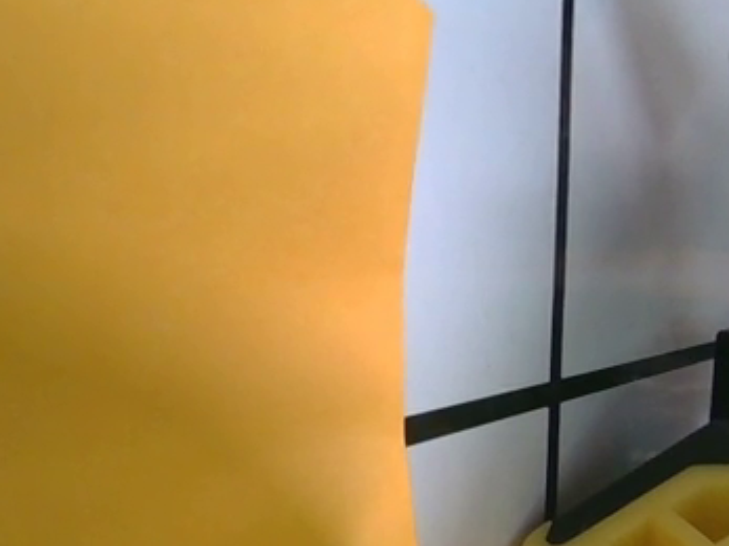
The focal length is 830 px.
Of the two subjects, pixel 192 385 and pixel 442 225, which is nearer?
pixel 192 385

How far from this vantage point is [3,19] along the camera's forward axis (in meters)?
0.059

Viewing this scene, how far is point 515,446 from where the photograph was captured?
0.419ft

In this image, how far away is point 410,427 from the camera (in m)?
0.107

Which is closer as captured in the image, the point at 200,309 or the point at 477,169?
the point at 200,309

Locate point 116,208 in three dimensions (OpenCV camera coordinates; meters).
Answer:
(-0.020, -0.005, 0.067)

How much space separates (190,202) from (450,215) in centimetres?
4.8

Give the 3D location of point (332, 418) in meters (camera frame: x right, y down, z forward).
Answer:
(-0.003, 0.015, 0.087)

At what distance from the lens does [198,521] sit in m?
0.076

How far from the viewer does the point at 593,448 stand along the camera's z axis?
14.8cm

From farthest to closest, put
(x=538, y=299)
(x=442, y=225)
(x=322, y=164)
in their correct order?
(x=538, y=299) → (x=442, y=225) → (x=322, y=164)

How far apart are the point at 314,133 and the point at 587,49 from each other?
73mm

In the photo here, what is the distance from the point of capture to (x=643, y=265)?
0.160 metres

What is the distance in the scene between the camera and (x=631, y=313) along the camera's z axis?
0.157 metres

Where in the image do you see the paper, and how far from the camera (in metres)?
[51,227], 0.063 metres

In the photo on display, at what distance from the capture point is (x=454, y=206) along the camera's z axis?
11.3cm

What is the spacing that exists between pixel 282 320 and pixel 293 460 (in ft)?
0.048
